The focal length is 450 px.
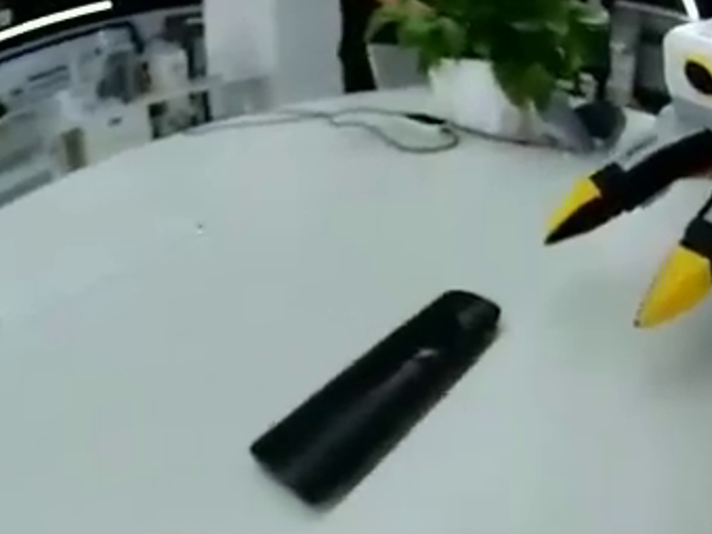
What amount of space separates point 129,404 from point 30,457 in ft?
0.217

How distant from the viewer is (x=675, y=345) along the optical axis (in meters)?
0.214

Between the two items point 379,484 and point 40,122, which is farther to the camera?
point 40,122

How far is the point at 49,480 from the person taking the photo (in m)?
0.158

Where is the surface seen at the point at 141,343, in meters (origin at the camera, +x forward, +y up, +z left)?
(0.247, -0.043, 0.132)

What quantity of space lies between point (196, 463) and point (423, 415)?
104mm

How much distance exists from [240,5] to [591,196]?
10.534 ft

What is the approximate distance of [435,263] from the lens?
1.014 feet

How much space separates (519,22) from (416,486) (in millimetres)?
621

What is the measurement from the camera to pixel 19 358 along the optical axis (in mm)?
241

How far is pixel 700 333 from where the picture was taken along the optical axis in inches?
8.72

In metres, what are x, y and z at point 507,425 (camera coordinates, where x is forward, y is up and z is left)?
(0.179, -0.069, -0.066)

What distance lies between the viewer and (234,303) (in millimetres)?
277

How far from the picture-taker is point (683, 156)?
0.708ft

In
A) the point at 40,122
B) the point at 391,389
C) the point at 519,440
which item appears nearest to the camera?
the point at 519,440

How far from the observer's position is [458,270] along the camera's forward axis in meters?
0.301

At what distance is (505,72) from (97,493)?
0.687 metres

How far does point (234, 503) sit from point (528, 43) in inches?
25.51

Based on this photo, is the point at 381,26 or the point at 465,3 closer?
the point at 465,3

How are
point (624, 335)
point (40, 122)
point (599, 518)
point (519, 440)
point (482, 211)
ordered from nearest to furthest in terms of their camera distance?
point (599, 518), point (519, 440), point (624, 335), point (482, 211), point (40, 122)

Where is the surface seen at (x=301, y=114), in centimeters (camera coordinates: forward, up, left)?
(92.4, 33.2, 12.2)

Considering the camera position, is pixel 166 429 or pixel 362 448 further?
pixel 166 429

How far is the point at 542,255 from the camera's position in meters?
0.317
